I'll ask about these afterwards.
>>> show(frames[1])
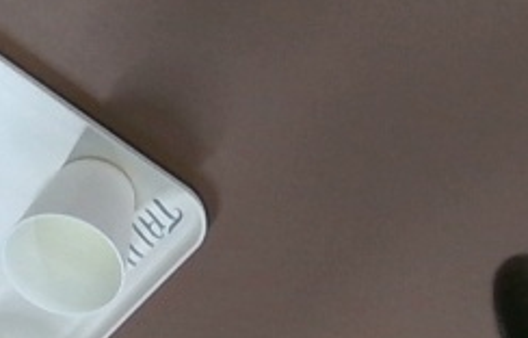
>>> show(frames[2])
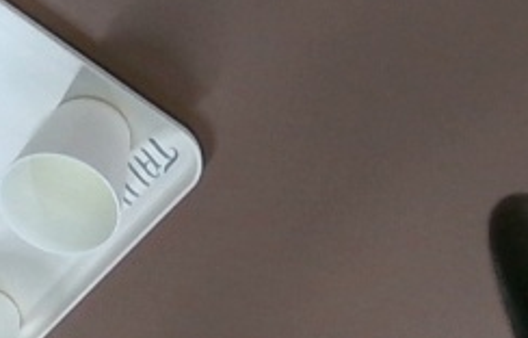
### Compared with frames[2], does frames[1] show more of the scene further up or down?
Up

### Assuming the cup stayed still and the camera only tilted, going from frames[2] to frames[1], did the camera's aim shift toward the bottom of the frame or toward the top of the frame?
Toward the top of the frame

